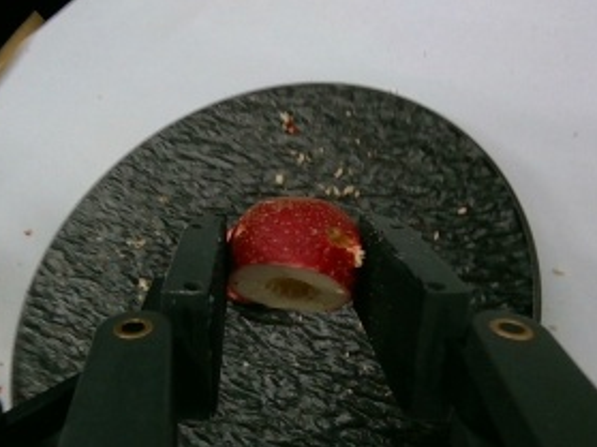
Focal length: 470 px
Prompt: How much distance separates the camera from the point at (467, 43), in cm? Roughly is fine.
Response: about 25 centimetres

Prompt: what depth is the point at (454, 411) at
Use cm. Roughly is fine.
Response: about 7 centimetres

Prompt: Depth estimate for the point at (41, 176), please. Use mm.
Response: about 297 millimetres

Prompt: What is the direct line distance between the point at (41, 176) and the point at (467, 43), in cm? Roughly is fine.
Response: about 27 centimetres

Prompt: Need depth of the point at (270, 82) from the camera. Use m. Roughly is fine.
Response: about 0.28 metres

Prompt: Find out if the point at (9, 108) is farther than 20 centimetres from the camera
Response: yep

